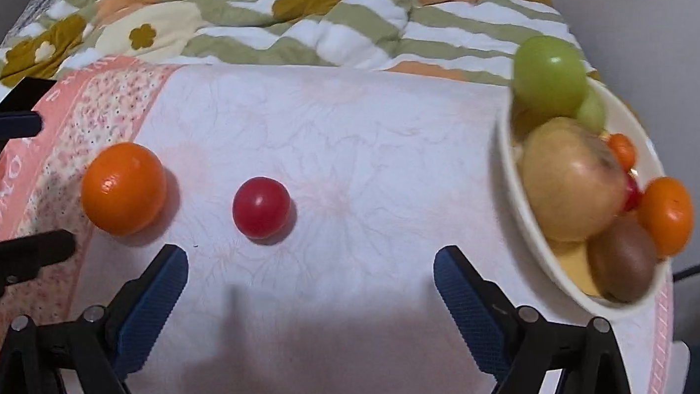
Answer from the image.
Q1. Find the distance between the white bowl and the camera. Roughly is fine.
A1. roughly 0.12m

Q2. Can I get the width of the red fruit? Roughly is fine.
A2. roughly 0.03m

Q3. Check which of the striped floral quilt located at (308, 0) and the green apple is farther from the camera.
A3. the striped floral quilt

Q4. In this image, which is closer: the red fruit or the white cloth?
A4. the red fruit

